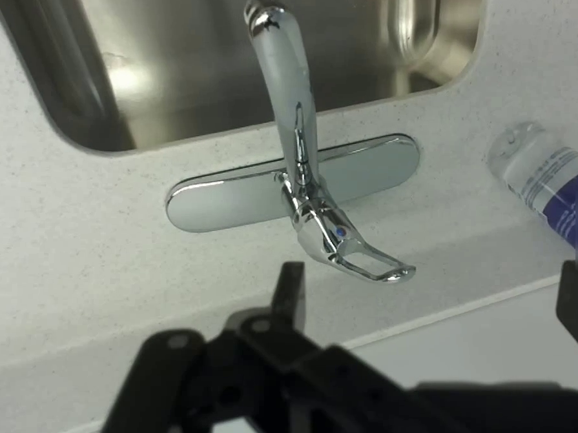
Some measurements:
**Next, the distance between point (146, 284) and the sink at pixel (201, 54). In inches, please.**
10.1

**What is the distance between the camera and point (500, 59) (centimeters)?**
44.7

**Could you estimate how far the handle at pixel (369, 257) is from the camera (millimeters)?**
364

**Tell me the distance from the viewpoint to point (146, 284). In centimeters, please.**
50.4

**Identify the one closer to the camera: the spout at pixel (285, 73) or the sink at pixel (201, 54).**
spout

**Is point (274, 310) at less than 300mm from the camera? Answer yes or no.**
yes

